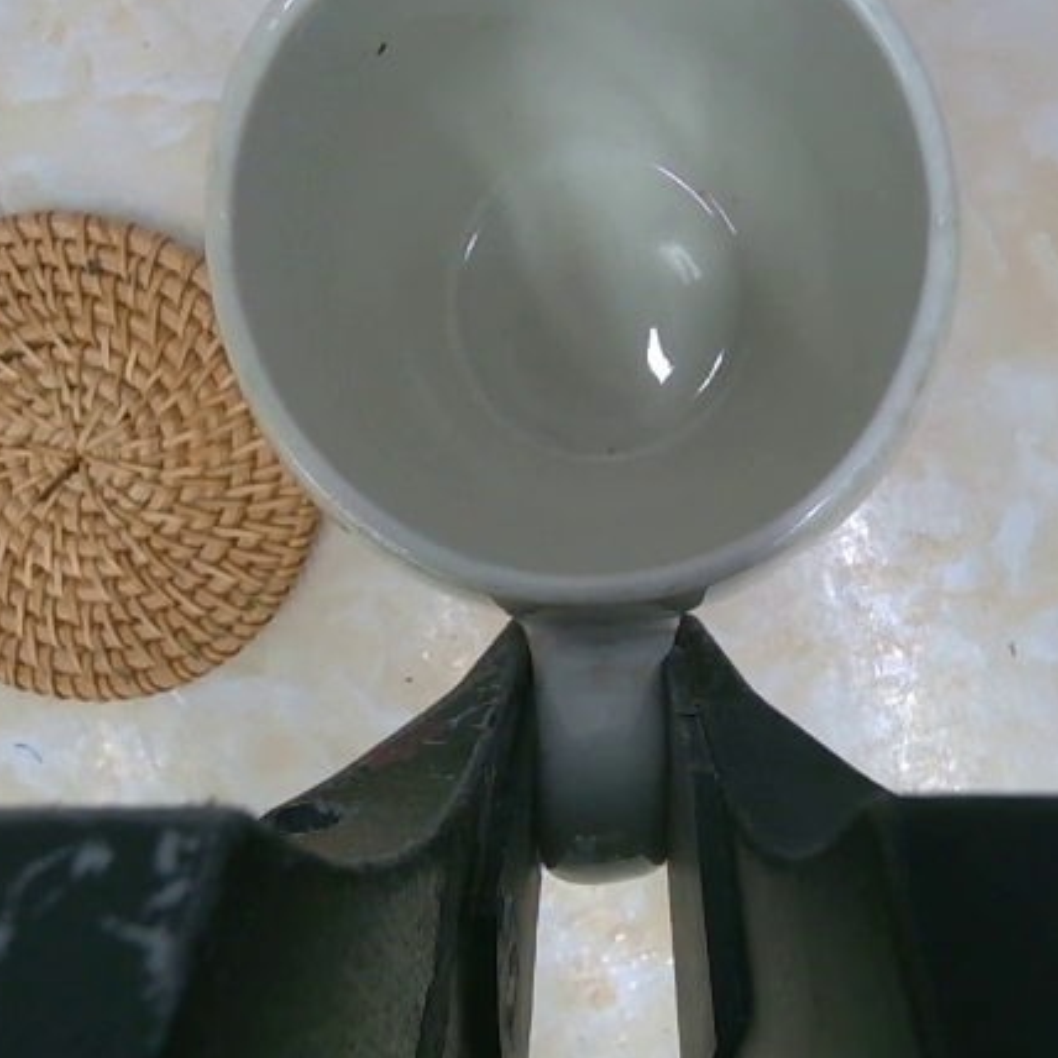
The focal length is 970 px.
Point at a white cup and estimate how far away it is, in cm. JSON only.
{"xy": [582, 245], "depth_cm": 15.2}
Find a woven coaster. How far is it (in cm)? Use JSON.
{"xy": [72, 505], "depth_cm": 19.4}
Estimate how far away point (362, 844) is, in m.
0.068
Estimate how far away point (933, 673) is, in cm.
19.7
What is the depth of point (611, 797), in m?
0.119
